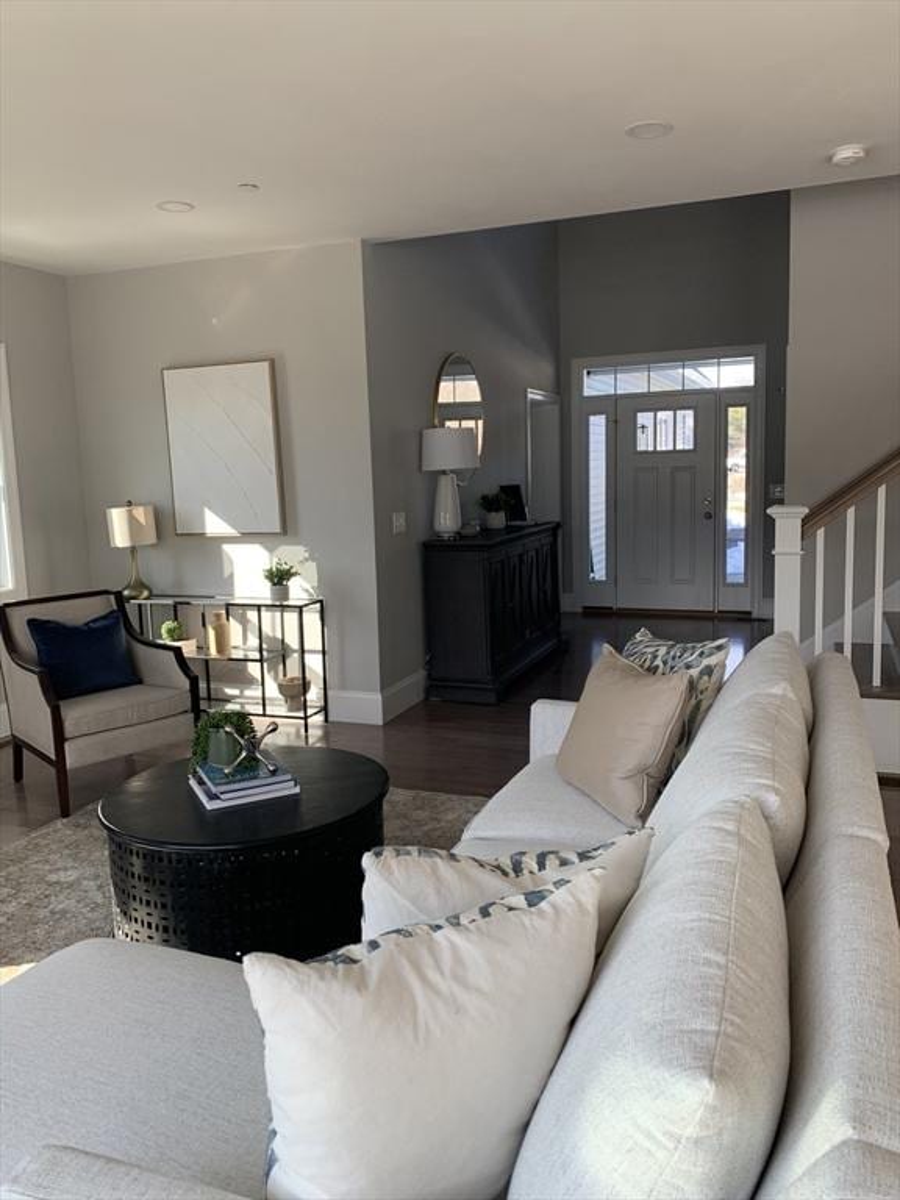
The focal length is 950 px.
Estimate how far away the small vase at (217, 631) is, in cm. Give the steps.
Edge pixels: (217, 609), (222, 658)
True span ~ 27.6 cm
Apparent span = sqrt((222 - 217)**2 + (658 - 609)**2) = 49 px
Distance = focal length * true span / apparent span = 950 * 27.6 / 49 = 535.1 cm
